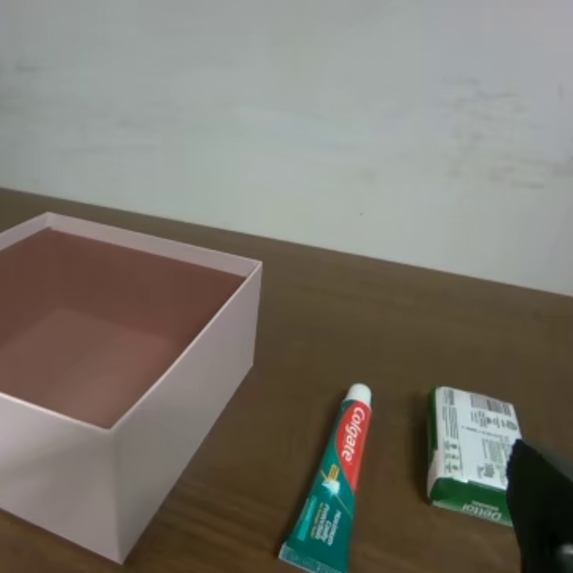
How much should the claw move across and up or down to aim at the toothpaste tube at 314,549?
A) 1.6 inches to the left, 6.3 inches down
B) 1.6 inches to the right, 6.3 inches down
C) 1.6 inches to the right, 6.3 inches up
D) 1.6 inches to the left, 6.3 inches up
B) 1.6 inches to the right, 6.3 inches down
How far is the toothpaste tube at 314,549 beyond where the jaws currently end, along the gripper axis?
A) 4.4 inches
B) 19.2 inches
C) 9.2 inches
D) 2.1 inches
A) 4.4 inches
